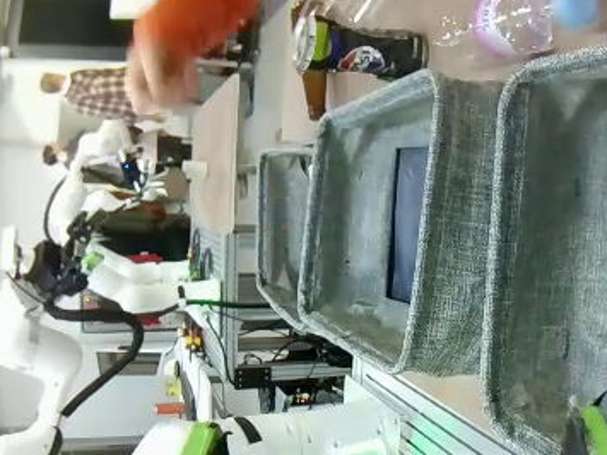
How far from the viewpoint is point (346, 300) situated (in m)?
0.708

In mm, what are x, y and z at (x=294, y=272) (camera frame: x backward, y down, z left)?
(-995, 72, 14)

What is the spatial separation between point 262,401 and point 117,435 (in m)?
3.575

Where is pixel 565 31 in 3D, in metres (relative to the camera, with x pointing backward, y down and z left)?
(-0.418, -0.149, -0.190)

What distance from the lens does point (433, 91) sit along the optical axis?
44.0cm

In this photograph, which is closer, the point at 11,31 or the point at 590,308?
the point at 590,308

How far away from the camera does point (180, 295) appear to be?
2.569m

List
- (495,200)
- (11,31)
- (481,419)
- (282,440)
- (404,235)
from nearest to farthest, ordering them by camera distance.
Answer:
(495,200)
(481,419)
(404,235)
(282,440)
(11,31)

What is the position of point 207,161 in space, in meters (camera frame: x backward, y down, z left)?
(-2.957, -0.317, 0.463)

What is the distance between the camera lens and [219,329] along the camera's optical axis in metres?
2.612

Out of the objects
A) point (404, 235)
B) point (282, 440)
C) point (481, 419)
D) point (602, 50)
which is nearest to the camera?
point (602, 50)

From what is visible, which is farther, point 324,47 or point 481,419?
point 324,47

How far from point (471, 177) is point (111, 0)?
5162 millimetres

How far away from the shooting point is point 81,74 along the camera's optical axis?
4.170 meters

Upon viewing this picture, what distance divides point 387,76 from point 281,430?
24.43 inches

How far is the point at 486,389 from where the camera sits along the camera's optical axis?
0.358 metres

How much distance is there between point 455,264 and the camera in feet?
1.361

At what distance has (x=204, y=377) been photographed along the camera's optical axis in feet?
8.700

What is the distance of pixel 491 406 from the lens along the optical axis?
1.168 feet

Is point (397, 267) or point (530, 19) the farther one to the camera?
point (397, 267)

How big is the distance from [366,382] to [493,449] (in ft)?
1.272

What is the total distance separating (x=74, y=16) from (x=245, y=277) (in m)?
3.894

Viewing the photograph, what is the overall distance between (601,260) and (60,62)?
19.034 ft
